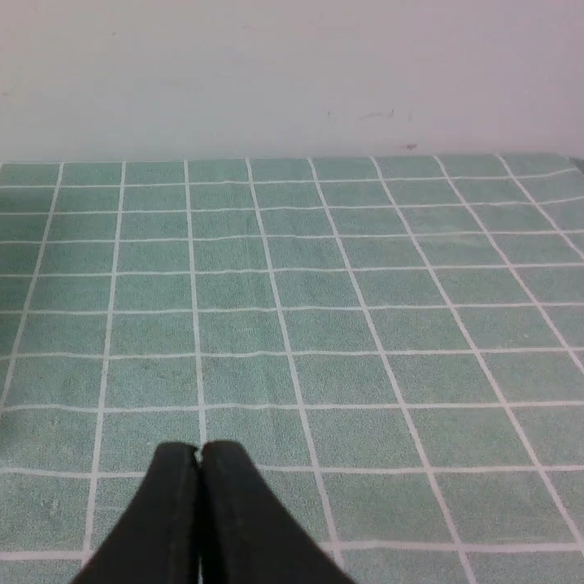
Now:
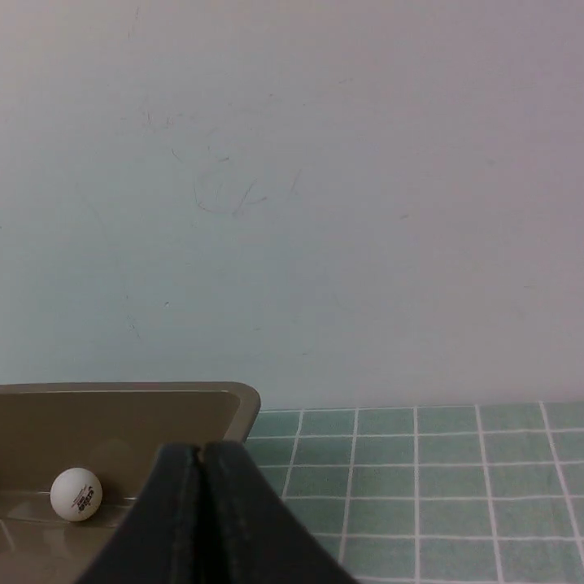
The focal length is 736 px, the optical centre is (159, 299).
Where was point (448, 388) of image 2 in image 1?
[159, 141]
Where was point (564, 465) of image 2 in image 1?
[263, 211]
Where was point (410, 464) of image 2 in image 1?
[114, 211]
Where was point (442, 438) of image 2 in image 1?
[148, 188]
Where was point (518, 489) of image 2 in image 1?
on the gripper
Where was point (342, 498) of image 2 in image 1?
[37, 242]
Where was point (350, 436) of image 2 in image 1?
[52, 186]
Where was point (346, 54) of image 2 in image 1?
out of view
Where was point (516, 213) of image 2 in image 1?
out of view
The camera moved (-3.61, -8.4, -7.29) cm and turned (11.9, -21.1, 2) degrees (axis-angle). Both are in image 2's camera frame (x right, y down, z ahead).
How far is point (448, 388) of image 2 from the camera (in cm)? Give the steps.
Same point in image 1: (159, 141)
Lens distortion: small
With the camera's turn undone = (159, 141) rotated by (-11.9, 21.1, -2) degrees = (437, 288)
Disparity in y = 288 - 388 = -100 px
Pixels from centre = 288 - 299 = -11 px
Depth = (focal length * move down - pixels from centre * move ahead) / disparity = (736 * (-8.4) - (-11) * (-7.29)) / (-100) = (-6182.4 - 80.19) / (-100) = -6262.59 / (-100) = 62.6 cm
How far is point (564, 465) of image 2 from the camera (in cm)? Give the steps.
Same point in image 1: (263, 211)
Lens distortion: small
With the camera's turn undone = (263, 211) rotated by (-11.9, 21.1, -2) degrees = (568, 356)
Disparity in y = 356 - 465 = -109 px
Pixels from centre = 356 - 299 = 57 px
Depth = (focal length * move down - pixels from centre * move ahead) / disparity = (736 * (-8.4) - 57 * (-7.29)) / (-109) = (-6182.4 - (-415.53)) / (-109) = -5766.87 / (-109) = 52.9 cm
